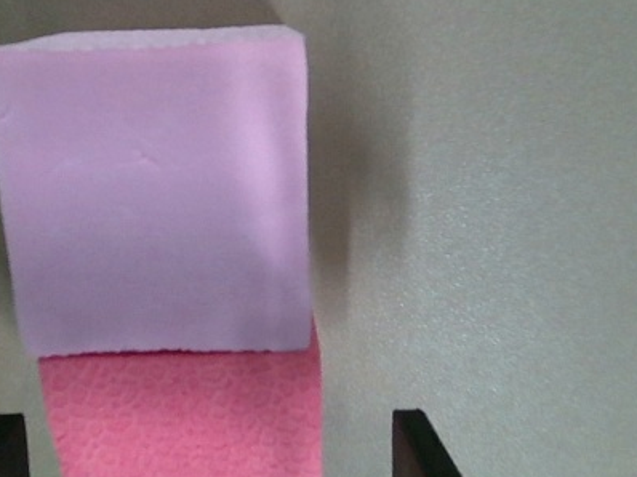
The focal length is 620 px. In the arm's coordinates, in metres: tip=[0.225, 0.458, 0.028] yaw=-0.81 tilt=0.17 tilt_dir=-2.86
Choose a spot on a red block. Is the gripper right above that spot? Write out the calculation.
Red block: at (186, 463)
Going straight down, the gripper lands at: (210, 418)
Error right in the picture: about -0.002 m
Error up in the picture: about 0.008 m (as if seen from straight overhead; perspective puts the point's pixel below the landing spot)
Picture right, in the arm's axes = (cos(yaw), sin(yaw)) = (cos(-0.81), sin(-0.81)) = (0.689, -0.724)
Picture up, in the arm's axes = (-sin(yaw), cos(yaw)) = (0.724, 0.689)
Move = error right * picture right + error up * picture up = -0.002 * (0.689, -0.724) + 0.008 * (0.724, 0.689) = (0.004, 0.007) m
New position = tip + move = (0.225, 0.458) + (0.004, 0.007) = (0.229, 0.465) m
Length of the move = sqrt(0.004^2 + 0.007^2) = 0.008 m
Lined up (within 0.02 m)? 0.008 < 0.02, so yes
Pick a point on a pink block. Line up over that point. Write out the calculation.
Pink block: at (144, 192)
Going straight down, the gripper lands at: (210, 418)
Error right in the picture: about -0.007 m
Error up in the picture: about 0.070 m
Picture right, in the arm's axes = (cos(yaw), sin(yaw)) = (cos(-0.81), sin(-0.81)) = (0.689, -0.724)
Picture up, in the arm's axes = (-sin(yaw), cos(yaw)) = (0.724, 0.689)
Move = error right * picture right + error up * picture up = -0.007 * (0.689, -0.724) + 0.070 * (0.724, 0.689) = (0.046, 0.053) m
New position = tip + move = (0.225, 0.458) + (0.046, 0.053) = (0.271, 0.511) m
Length of the move = sqrt(0.046^2 + 0.053^2) = 0.070 m
Lined up already (within 0.02 m)? 0.070 >= 0.02, so no
